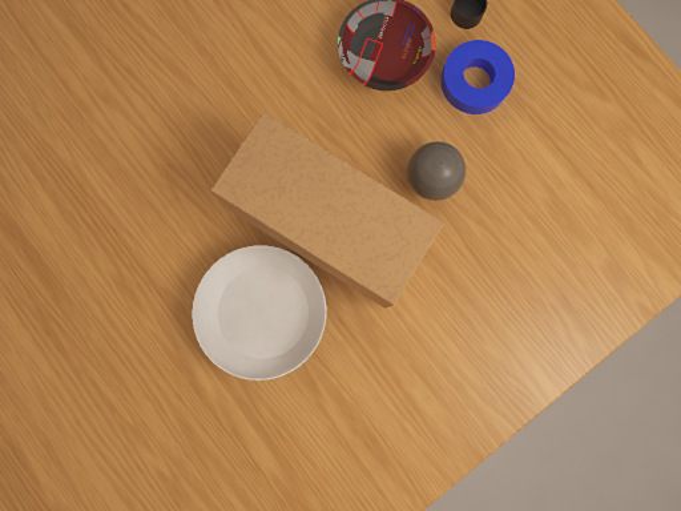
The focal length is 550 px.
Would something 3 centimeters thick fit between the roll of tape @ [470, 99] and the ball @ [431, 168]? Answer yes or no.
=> yes
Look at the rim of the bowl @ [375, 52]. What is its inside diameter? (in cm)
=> 9
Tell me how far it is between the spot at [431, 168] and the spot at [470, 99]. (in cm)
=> 10
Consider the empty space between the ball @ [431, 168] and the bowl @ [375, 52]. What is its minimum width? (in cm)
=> 6
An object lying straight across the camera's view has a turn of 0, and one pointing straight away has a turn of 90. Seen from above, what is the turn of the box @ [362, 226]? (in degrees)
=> 32
